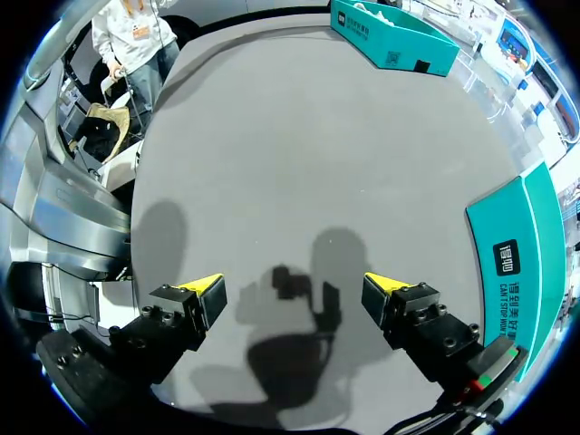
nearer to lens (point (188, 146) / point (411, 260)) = point (411, 260)
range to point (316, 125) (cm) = 31.1
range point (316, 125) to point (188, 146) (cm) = 24.3
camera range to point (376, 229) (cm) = 24.9
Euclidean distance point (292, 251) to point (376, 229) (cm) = 12.0
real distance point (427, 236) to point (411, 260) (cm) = 4.8
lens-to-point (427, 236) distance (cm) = 23.9
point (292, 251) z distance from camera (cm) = 24.8
